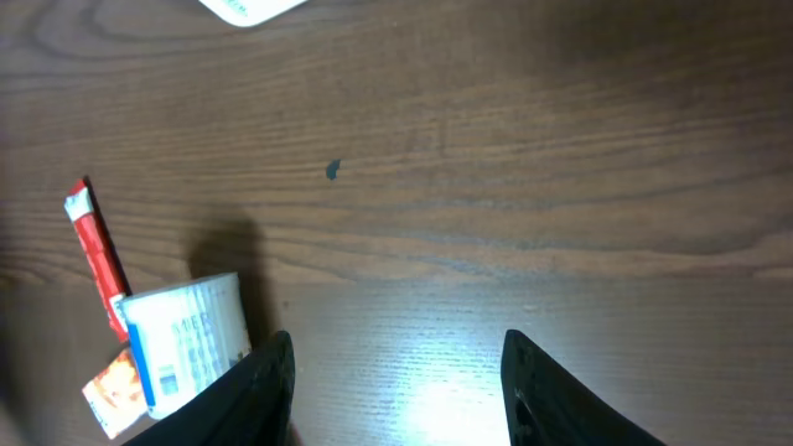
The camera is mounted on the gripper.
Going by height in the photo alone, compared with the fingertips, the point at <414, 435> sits lower.
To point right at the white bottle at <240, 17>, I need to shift 11.5 centimetres left and 8.5 centimetres up.
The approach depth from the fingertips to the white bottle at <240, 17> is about 26.1 centimetres.
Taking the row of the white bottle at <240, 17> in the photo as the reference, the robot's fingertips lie below it.
